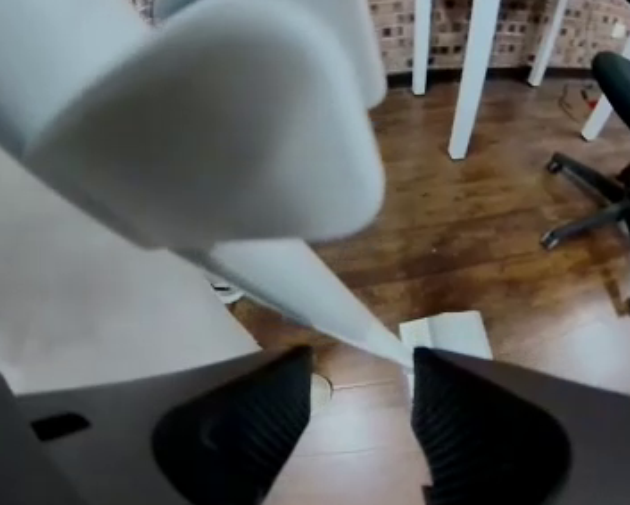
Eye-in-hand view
(1) How far are the surface at (461, 31) and the surface at (377, 109) from each other? Tell me briefly.
Solution: 23.9 inches
(2) How far are the surface at (529, 222) and the surface at (389, 100) from each other? Tell me briefly.
Solution: 35.4 inches
(3) How far are the surface at (432, 88) and the surface at (557, 289) from each other? Tell me briefly.
Solution: 45.9 inches
(4) Compare the depth of the surface at (432, 88) and the surface at (461, 31). Which is farther? Answer in a sentence.
Solution: That would be the surface at (432, 88).
(5) Order the surface at (557, 289) and the surface at (377, 109) by distance to the camera: which is closest? Tell me briefly.
Solution: Closer: the surface at (557, 289)
(6) Measure how much further back the surface at (389, 100) is relative to the surface at (529, 222). Answer in a sentence.
Solution: I'd say 18.0 inches.
(7) I want to know how far the surface at (420, 45) is from the camera. Tell me briefly.
Solution: Maybe 37.4 inches.
